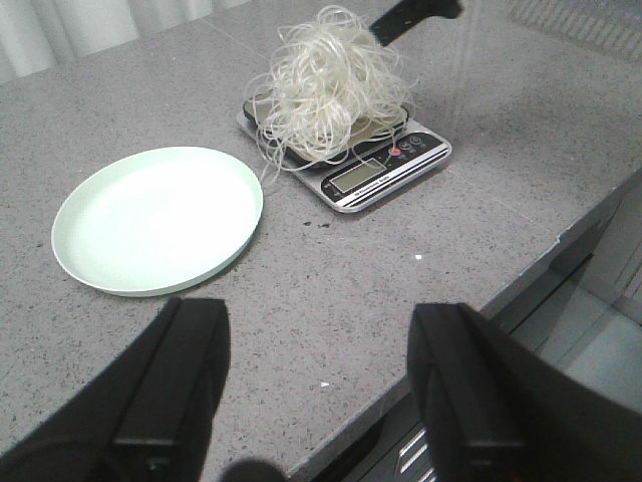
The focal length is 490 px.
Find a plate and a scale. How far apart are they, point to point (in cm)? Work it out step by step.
Plate: pixel (166, 216), depth ≈ 45.8 cm
Scale: pixel (382, 168), depth ≈ 47.3 cm
Difference in the image plane ≈ 20.9 cm
Depth difference = 47.3 - 45.8 = 1.5 cm
Distance = √(difference in the image plane² + depth difference²) = √(20.9² + 1.5²) = 21.0 cm
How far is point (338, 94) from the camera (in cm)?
46.5
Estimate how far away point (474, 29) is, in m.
0.720
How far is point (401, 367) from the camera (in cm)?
34.9
